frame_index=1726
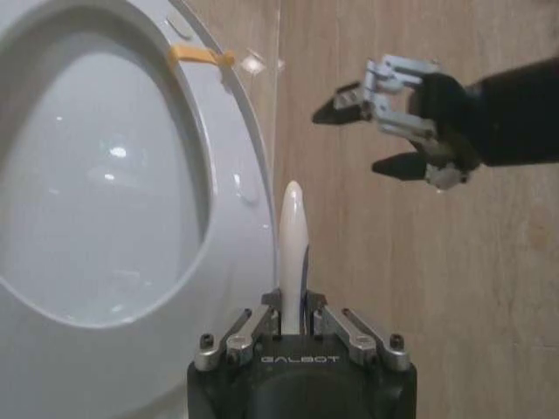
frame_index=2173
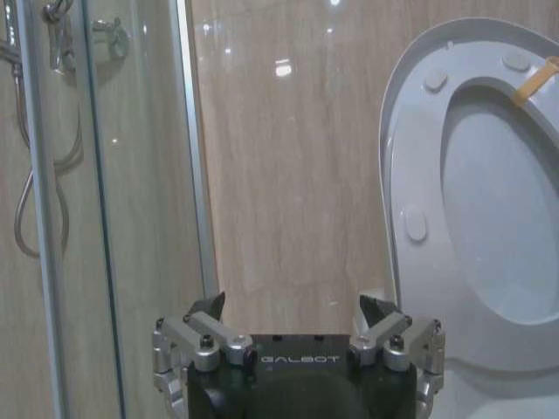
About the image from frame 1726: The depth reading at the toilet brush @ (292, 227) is 0.188 m.
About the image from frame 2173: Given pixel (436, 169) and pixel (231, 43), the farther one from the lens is pixel (231, 43).
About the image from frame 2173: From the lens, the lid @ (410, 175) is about 0.459 m away.
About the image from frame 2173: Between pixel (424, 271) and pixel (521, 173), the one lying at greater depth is pixel (521, 173).
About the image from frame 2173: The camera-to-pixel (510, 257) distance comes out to 0.464 m.
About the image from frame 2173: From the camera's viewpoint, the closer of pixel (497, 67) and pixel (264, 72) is pixel (497, 67).
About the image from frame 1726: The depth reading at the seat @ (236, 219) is 0.330 m.
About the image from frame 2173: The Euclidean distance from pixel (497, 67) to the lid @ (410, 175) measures 0.212 m.
